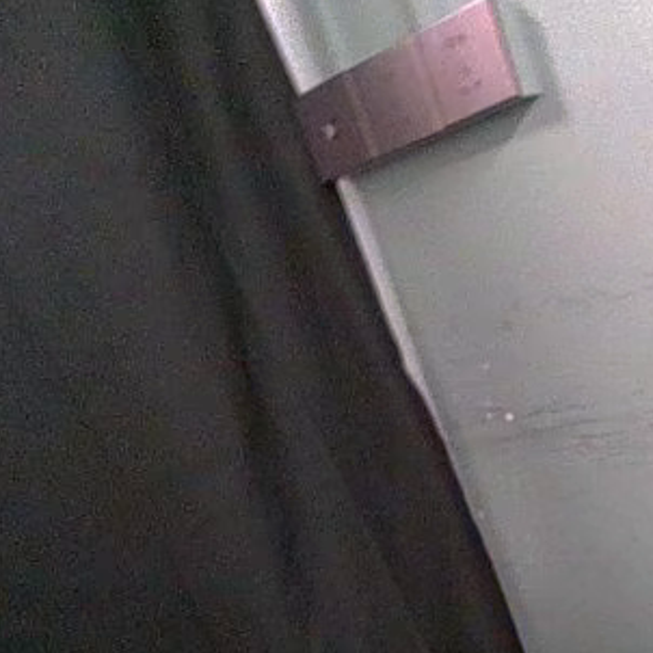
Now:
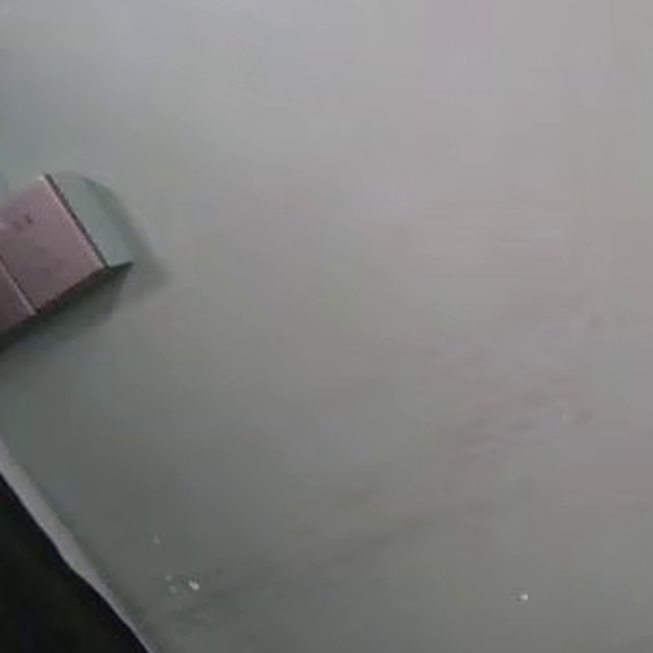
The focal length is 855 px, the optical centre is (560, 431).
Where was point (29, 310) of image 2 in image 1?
[438, 125]
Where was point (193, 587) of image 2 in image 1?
[507, 418]
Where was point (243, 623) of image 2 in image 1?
[543, 464]
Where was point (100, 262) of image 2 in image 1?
[514, 90]
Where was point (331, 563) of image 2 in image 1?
[644, 430]
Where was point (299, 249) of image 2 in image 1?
out of view
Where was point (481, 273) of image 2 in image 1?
out of view
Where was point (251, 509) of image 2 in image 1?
[583, 359]
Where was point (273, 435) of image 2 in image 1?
[625, 293]
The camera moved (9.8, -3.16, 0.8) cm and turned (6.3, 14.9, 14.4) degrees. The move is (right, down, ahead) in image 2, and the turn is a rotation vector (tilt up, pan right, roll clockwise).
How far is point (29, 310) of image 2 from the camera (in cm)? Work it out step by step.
Same point in image 1: (438, 125)
Lens distortion: too large to triangulate
Depth by eye ≈ 75.0 cm
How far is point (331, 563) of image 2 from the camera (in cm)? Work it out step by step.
Same point in image 1: (644, 430)
Lens distortion: small
Without the rotation = (644, 430) rotated by (-6.3, -14.9, -14.4) degrees = (431, 531)
Disparity in x = 431 - 331 = 100 px
Pixels from centre = 431 - 560 = -129 px
Depth = (focal length * move right - pixels from centre * move ahead) / disparity = (855 * 9.8 - (-129) * 0.8) / 100 = (8379 - (-103.2)) / 100 = 8482.2 / 100 = 84.8 cm
